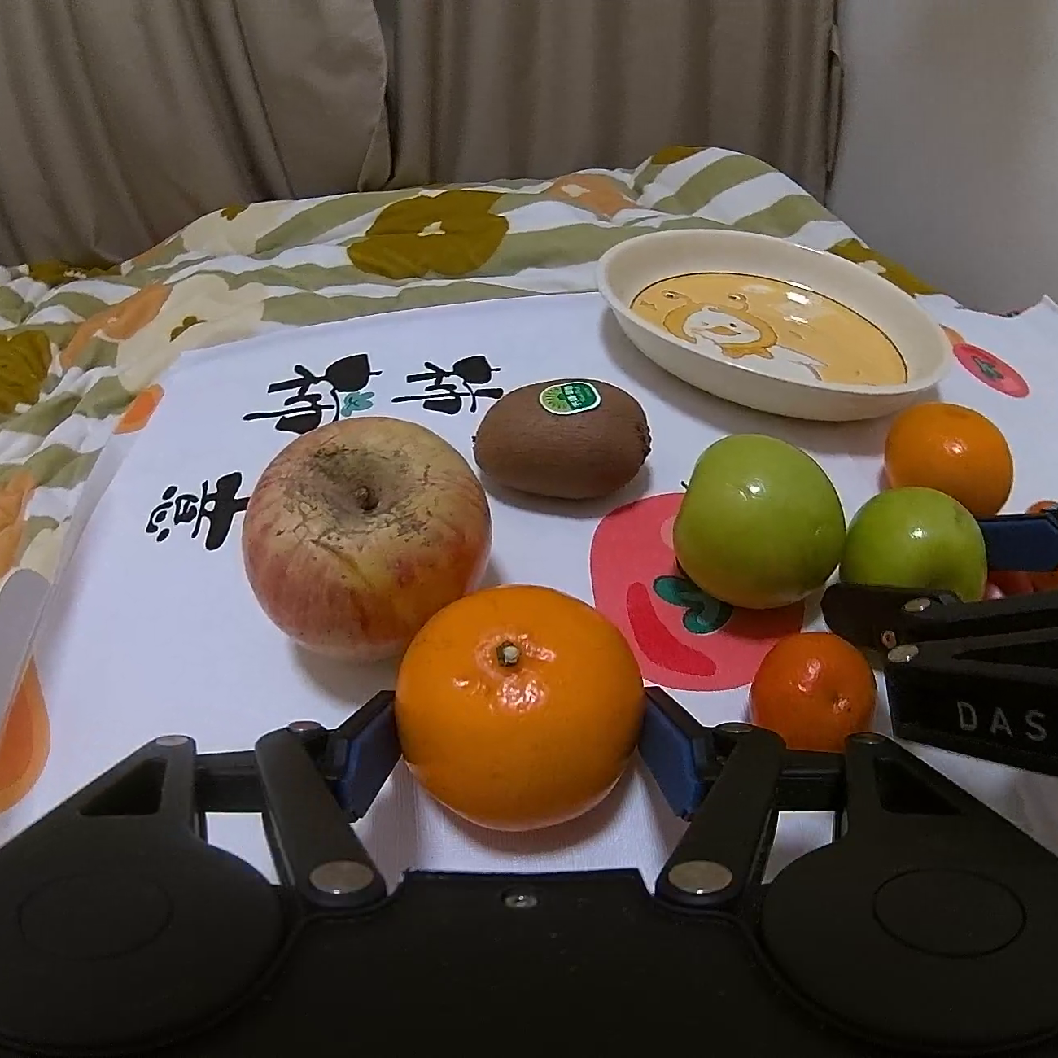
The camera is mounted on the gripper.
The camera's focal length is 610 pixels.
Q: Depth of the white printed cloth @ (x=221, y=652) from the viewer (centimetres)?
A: 19.3cm
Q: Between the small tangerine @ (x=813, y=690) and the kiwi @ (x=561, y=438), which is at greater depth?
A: the kiwi
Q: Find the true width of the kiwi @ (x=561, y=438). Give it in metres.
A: 0.045m
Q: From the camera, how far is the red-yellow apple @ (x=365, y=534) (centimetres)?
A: 14.8cm
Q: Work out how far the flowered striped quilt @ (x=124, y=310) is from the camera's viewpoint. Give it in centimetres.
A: 80.8cm
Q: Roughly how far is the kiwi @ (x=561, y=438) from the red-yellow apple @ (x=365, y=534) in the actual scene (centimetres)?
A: 8.7cm
